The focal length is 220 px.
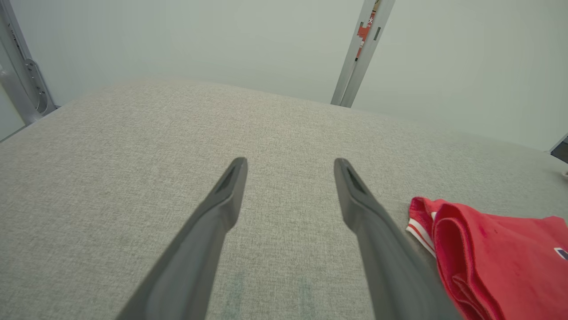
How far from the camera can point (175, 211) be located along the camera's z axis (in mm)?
185

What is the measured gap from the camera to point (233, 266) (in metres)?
0.16

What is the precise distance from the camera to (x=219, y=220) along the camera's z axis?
7.3cm

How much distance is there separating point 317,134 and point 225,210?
0.837 feet

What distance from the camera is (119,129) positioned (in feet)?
0.84

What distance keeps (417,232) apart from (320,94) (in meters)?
0.59

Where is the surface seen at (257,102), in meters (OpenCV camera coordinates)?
(-0.049, -0.086, 0.378)

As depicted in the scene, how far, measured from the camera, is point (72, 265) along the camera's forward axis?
140 millimetres

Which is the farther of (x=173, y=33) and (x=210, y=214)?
(x=173, y=33)

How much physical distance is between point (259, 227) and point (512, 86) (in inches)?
39.84

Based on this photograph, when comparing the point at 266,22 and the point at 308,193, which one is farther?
the point at 266,22

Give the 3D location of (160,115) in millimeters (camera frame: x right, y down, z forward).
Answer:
(-173, -49, 293)

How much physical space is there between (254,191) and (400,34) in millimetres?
669

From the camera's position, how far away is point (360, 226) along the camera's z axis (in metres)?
0.08

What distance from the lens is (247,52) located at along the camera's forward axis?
64.4cm

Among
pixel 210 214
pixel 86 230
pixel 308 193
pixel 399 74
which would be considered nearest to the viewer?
pixel 210 214

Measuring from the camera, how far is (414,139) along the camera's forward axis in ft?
1.20

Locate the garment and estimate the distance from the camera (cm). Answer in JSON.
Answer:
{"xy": [497, 253], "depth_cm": 16.2}
